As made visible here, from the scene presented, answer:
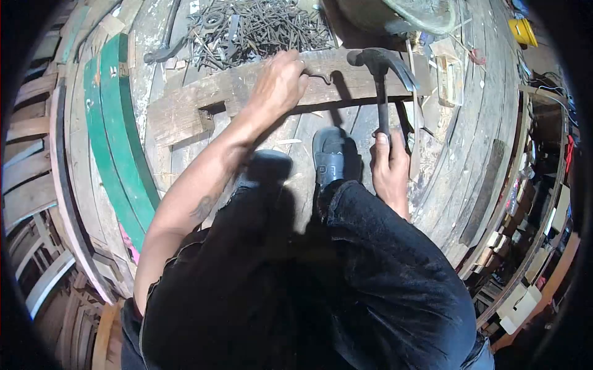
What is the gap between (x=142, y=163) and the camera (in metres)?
0.426

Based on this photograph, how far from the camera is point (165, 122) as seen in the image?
33.0cm

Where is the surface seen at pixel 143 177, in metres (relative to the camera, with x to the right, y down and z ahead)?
(-0.451, -0.035, 0.439)

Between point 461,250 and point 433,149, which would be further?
point 461,250

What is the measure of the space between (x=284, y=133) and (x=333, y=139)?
12.2cm

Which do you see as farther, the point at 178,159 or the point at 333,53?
the point at 178,159

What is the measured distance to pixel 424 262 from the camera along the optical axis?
0.171 m

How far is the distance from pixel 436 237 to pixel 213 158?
3.110 feet

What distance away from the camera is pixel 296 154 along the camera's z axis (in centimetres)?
48.4

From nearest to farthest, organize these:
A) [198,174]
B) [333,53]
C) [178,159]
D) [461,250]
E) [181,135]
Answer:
[198,174] → [333,53] → [181,135] → [178,159] → [461,250]

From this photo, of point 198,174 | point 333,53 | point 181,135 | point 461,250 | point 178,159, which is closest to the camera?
point 198,174

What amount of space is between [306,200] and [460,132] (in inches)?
26.10

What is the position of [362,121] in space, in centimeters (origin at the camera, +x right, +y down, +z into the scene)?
(18.2, -17.9, 46.0)

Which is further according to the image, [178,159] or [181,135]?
[178,159]

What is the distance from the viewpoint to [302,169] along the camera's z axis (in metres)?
0.502

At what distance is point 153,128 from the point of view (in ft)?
1.091

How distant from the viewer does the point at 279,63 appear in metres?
0.248

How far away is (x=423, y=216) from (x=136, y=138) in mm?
1018

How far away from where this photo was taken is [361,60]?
0.226m

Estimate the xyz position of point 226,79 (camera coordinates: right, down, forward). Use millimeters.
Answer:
(-134, -219, 317)

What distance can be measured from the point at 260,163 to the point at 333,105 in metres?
0.229

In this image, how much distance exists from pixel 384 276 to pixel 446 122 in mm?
619

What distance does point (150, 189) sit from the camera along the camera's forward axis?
0.460 m
